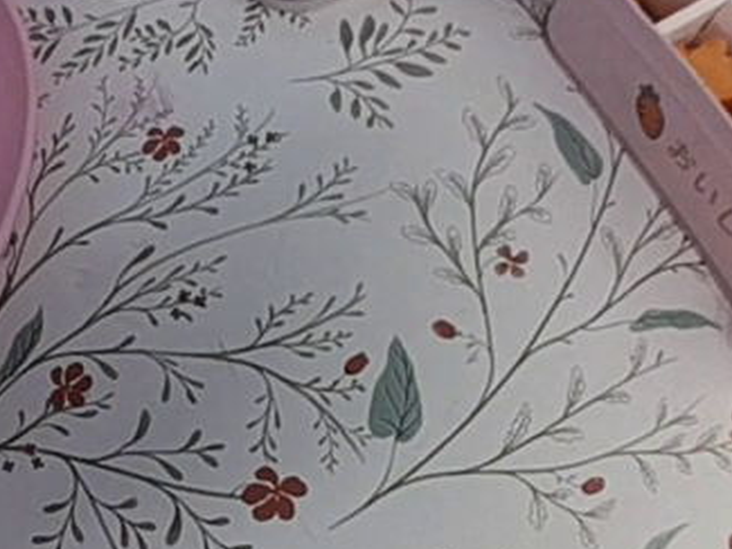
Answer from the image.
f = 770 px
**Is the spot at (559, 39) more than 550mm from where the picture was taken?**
nope

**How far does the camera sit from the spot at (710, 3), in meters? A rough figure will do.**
approx. 0.23m

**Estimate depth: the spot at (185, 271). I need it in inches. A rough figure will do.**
approx. 10in

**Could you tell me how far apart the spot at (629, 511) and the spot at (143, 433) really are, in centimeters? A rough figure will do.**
approx. 16cm

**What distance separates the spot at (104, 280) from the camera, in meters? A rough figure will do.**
approx. 0.25m

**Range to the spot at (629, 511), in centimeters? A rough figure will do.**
approx. 24cm

